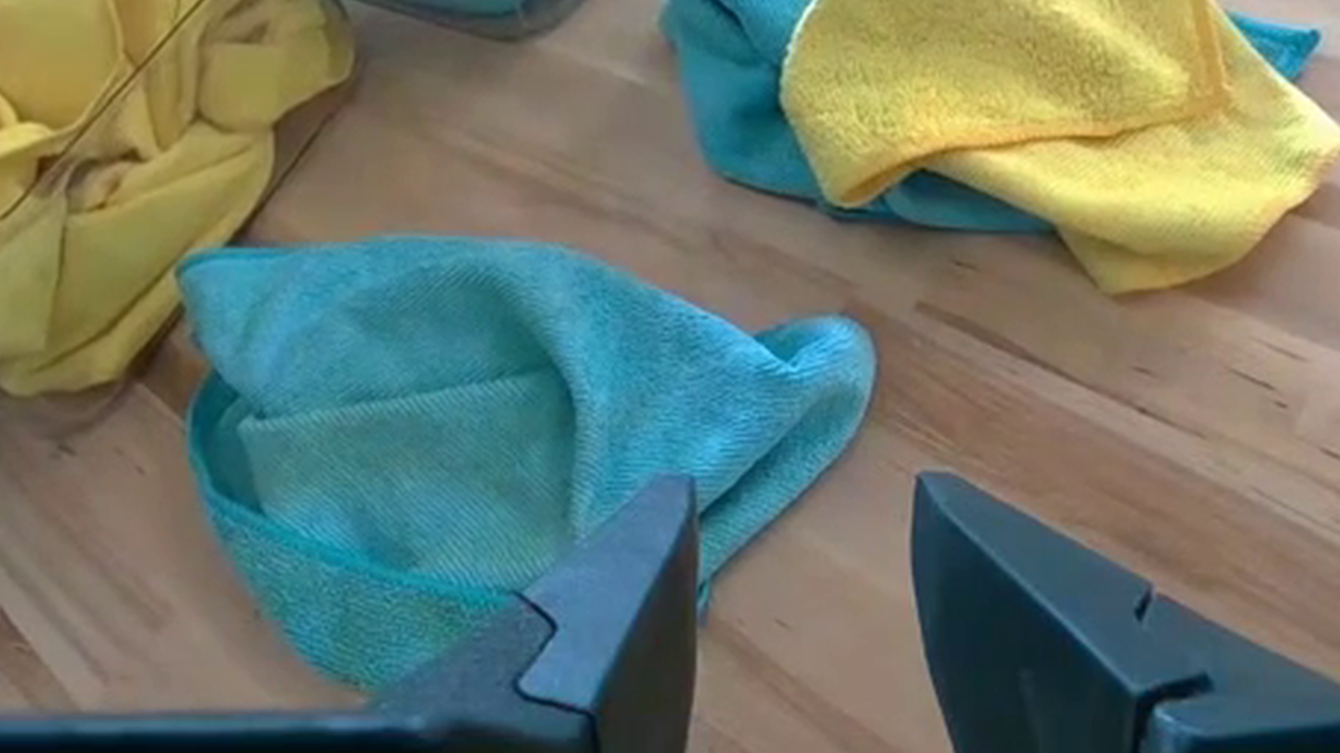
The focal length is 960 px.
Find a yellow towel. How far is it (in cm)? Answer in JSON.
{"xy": [1019, 57], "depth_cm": 31.3}
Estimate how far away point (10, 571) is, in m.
0.352
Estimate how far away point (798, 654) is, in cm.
27.3
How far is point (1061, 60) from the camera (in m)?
0.310
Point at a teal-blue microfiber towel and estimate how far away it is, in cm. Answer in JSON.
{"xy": [461, 382], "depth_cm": 32.5}
